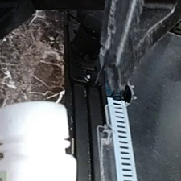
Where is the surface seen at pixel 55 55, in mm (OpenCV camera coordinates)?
(-74, -73, 574)

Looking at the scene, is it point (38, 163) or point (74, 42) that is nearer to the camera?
point (38, 163)

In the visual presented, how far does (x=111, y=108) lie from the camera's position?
53.9 cm

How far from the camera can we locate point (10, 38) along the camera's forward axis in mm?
553

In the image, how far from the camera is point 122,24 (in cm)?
7.6

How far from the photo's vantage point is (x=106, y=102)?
1.784 ft

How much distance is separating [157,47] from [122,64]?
0.71 metres

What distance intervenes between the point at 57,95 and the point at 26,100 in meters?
0.06

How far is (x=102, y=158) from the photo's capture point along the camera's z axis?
457 millimetres

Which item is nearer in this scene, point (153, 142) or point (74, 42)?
point (153, 142)

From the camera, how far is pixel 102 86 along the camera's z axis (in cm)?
56.3

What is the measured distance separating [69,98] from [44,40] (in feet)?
0.52

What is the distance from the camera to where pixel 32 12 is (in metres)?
0.16

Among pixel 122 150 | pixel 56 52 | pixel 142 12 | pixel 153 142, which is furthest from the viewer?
pixel 56 52

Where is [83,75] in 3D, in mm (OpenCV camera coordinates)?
(-15, -31, 559)

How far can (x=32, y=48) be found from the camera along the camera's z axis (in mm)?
561

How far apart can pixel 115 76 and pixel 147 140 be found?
18.44 inches
